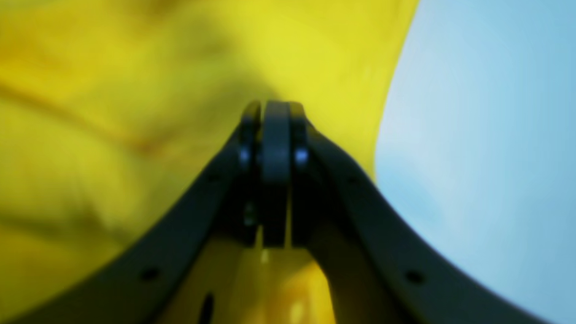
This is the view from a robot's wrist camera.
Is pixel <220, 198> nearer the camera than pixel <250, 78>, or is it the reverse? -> pixel <220, 198>
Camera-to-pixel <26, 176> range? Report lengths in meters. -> about 0.141 metres
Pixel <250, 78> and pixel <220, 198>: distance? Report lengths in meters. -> about 0.082 metres
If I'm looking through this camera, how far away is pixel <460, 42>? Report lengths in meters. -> about 0.160 metres
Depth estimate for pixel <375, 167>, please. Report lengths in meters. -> about 0.158 metres
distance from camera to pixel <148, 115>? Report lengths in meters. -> about 0.145 metres
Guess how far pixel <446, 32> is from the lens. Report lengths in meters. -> about 0.160 metres
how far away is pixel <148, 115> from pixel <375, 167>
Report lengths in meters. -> about 0.105 metres
